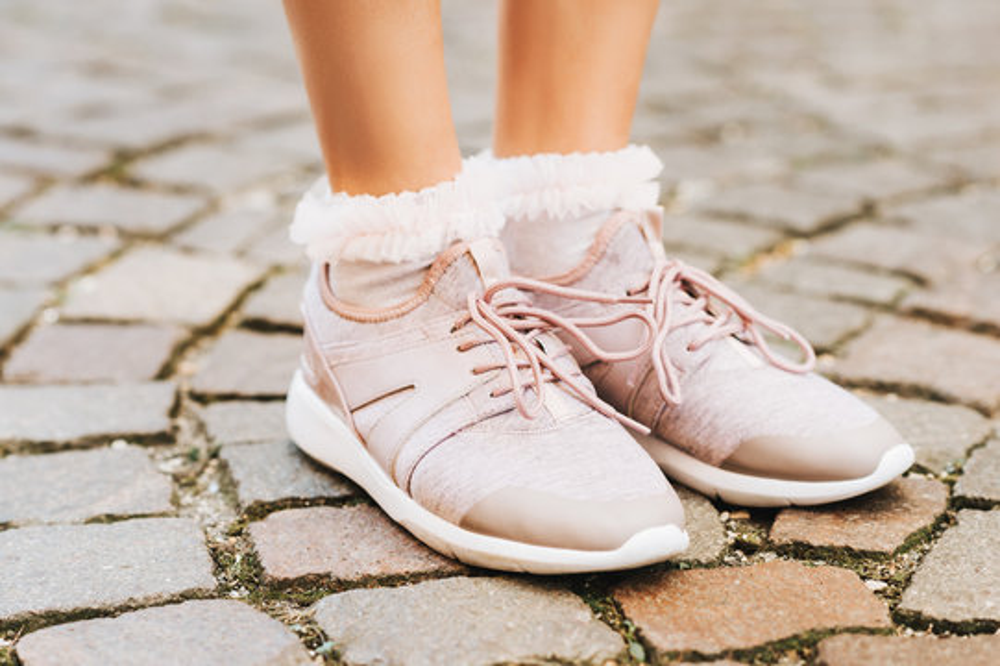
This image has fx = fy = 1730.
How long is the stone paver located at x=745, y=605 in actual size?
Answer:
11.9 cm
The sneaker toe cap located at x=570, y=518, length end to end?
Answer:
10.2 cm
